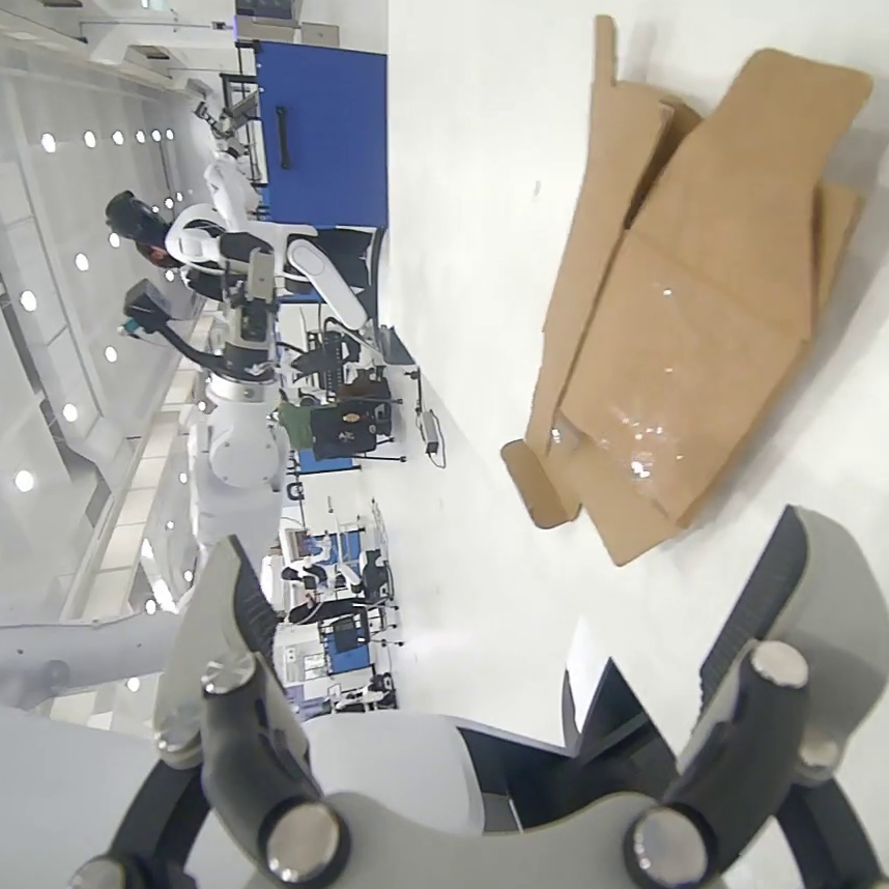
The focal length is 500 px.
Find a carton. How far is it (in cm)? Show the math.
Location: (693, 293)
Edge pixels: (632, 559), (736, 74)
Span in pixels = √((736 - 632)² + (559 - 74)²) = 496 px
Actual span ≈ 16.1 cm
Depth = focal length × actual span / span in pixels = 500 × 16.1 / 496 = 16.2 cm
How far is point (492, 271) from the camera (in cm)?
36.2
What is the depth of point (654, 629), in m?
0.23
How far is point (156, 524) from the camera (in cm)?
592.4
